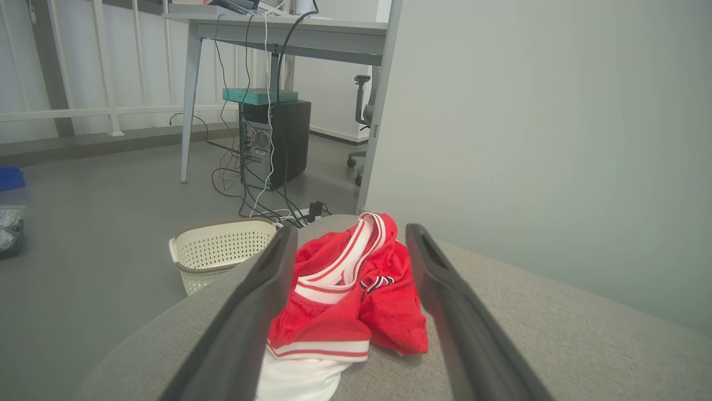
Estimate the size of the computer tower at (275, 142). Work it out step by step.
Real span: about 44.5 cm
Edge pixels: (275, 104), (275, 188)
Span in the image = 188 - 104 = 84 px
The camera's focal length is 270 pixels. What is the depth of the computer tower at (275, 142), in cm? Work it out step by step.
Distance = focal length * real span / span in the image = 270 * 44.5 / 84 = 143.0 cm
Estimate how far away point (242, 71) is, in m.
2.522
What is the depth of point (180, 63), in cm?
200.0
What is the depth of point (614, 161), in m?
0.552
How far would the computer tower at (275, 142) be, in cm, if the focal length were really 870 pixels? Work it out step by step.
Distance = focal length * real span / span in the image = 870 * 44.5 / 84 = 460.9 cm
